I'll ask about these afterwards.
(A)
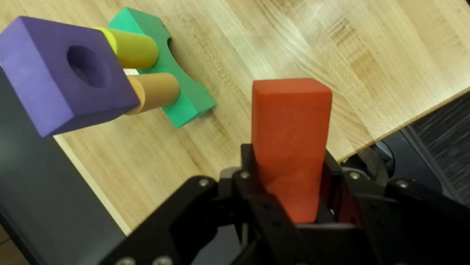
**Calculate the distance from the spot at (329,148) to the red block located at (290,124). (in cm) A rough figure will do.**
26 centimetres

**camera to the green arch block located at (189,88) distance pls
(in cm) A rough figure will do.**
34 centimetres

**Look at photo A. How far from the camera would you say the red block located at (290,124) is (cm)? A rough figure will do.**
14 centimetres

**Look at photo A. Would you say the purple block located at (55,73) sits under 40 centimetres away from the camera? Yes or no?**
Yes

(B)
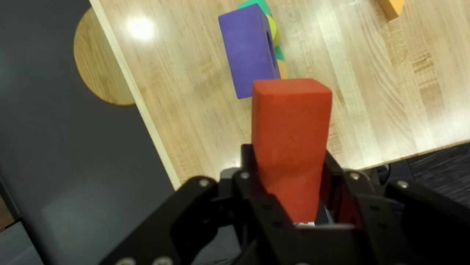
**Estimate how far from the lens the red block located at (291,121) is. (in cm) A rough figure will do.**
13 centimetres

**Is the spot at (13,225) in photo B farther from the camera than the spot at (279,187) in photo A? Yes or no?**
Yes

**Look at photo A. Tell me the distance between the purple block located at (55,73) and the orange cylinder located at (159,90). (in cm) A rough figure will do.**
10 centimetres

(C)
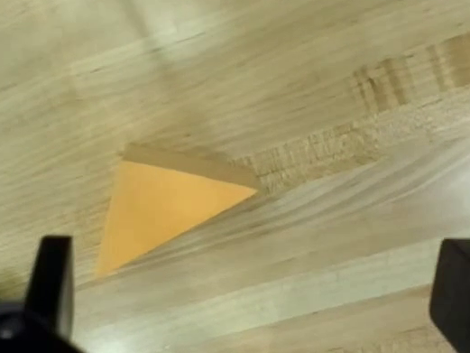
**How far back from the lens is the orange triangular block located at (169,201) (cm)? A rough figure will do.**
34 centimetres

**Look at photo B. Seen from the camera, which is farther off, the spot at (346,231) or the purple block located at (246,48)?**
The purple block located at (246,48)

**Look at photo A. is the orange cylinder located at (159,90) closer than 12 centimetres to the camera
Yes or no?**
No

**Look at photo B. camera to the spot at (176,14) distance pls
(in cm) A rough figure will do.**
47 centimetres

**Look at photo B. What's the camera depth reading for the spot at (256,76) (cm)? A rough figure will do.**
24 centimetres

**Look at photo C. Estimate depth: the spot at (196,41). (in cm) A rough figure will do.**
36 centimetres

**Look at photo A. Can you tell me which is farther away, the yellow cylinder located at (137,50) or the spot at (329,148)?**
The spot at (329,148)

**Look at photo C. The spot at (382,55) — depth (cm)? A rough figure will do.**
37 centimetres

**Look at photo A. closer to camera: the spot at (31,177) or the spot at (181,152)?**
The spot at (181,152)

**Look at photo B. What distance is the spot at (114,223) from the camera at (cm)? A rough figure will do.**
196 centimetres

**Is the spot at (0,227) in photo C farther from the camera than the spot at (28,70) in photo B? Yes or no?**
No

